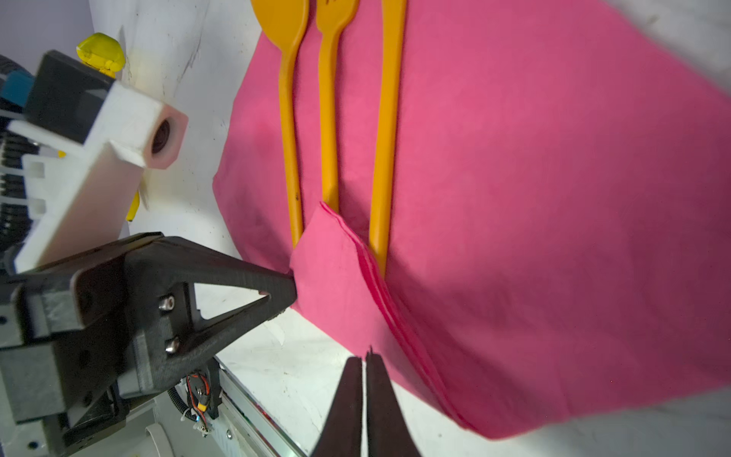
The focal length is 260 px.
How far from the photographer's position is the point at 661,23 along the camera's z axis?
0.058m

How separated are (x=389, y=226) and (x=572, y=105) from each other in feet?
0.219

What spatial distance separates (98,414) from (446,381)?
0.542ft

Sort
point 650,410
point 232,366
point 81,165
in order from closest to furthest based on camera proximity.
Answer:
point 650,410, point 81,165, point 232,366

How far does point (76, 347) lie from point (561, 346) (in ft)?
0.570

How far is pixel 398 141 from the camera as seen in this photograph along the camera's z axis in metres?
0.100

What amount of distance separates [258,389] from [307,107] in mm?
220

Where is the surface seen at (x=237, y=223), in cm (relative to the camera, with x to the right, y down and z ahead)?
(-9.3, 0.2, 19.2)

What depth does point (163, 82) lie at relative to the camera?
259mm

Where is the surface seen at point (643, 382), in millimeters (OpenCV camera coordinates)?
(74, 40, 67)

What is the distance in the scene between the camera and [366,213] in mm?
116

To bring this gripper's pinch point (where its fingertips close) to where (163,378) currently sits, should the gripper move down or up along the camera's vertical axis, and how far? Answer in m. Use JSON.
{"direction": "down", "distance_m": 0.022}

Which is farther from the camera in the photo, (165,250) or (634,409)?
(165,250)

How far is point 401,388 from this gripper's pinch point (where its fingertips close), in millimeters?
41

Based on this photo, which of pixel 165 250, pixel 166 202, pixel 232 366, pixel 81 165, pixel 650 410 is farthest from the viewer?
pixel 166 202

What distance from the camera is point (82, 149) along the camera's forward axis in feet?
0.361

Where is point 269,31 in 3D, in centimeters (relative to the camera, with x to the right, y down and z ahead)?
(-4.6, -8.8, 12.8)

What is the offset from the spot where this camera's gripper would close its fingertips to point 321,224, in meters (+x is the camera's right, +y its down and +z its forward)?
(-0.018, -0.049, 0.032)

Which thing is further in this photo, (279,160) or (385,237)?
(279,160)

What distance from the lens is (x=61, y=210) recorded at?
10.7cm

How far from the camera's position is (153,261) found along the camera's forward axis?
12.0 centimetres

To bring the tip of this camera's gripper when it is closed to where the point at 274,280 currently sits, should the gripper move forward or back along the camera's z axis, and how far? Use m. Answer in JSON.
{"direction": "forward", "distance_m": 0.054}

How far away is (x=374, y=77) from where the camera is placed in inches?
4.05

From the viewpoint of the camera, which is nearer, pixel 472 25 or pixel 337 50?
pixel 472 25

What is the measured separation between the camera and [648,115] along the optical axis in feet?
0.199

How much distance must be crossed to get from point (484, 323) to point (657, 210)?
0.175 ft
